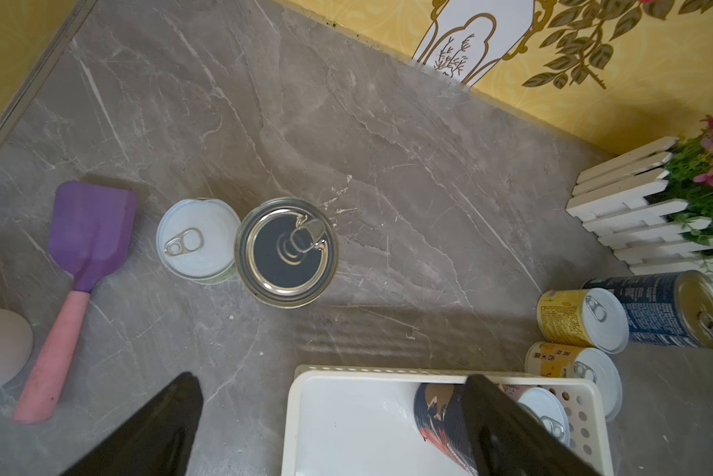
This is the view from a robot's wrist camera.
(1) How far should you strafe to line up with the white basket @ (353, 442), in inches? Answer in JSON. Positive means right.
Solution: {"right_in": 1.2}
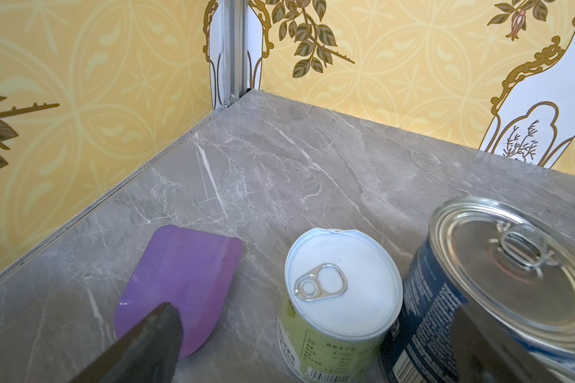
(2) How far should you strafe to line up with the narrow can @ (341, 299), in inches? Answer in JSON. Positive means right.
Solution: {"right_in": 0.7}
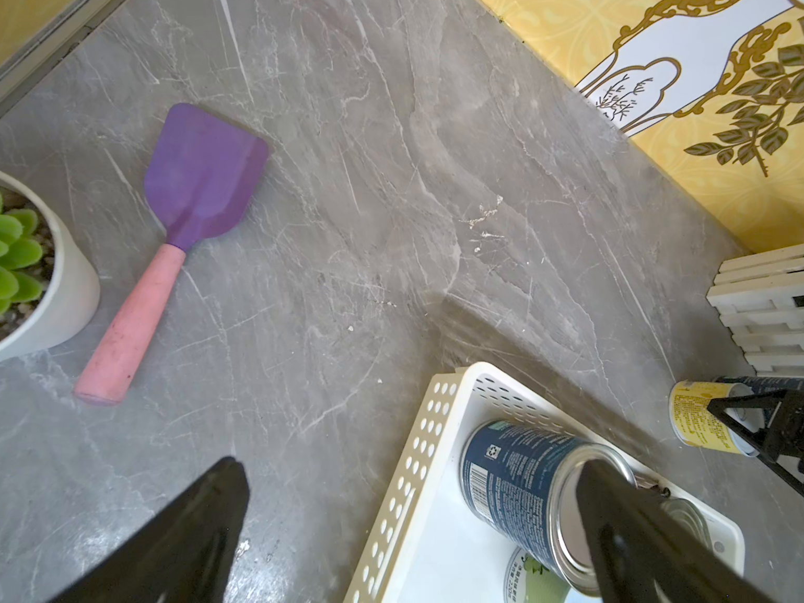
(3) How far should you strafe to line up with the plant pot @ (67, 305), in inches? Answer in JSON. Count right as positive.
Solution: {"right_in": -7.1}
